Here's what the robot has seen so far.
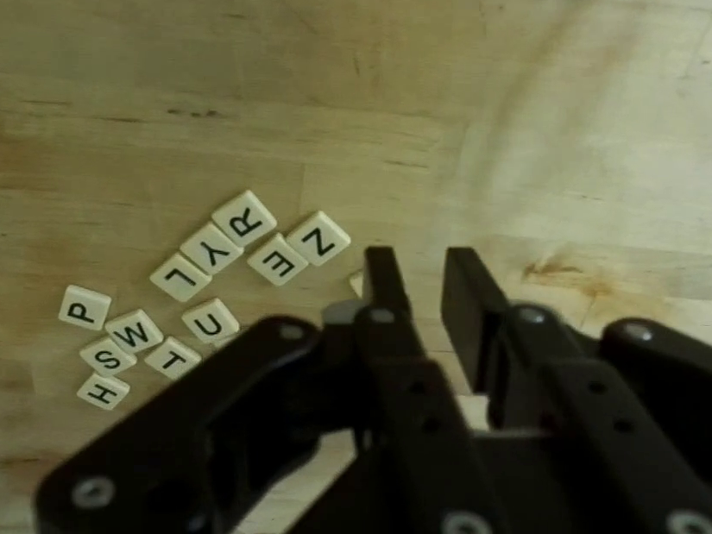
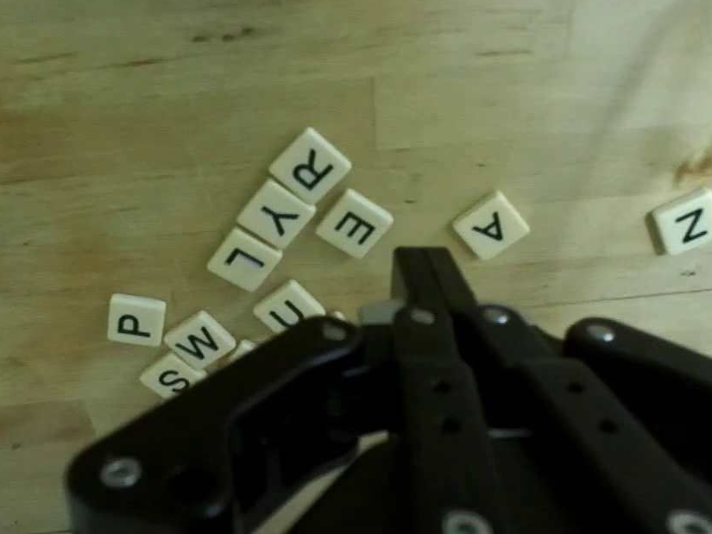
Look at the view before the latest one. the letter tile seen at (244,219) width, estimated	0.020 m.
